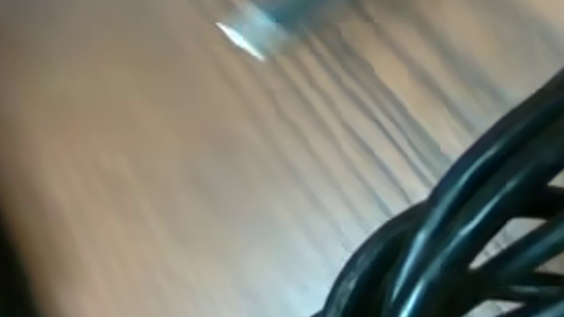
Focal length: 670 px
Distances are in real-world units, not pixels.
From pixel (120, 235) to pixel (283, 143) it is 7.5 cm.
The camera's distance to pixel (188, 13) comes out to 21.5 cm.
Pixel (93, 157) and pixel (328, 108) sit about 9.9 cm from each other.
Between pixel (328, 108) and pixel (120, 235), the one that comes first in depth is pixel (328, 108).
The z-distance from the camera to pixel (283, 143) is 19.2 cm.
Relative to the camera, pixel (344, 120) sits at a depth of 17.9 cm.
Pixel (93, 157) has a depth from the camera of 24.3 cm.
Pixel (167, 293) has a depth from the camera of 21.9 cm.
